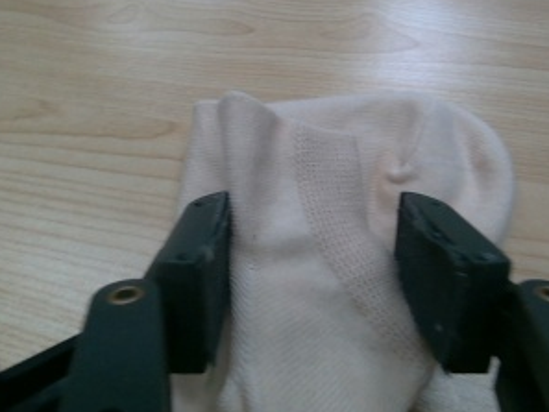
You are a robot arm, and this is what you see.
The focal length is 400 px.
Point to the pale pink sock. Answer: column 335, row 150
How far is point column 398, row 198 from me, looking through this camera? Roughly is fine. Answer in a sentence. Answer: The depth is 10 cm.
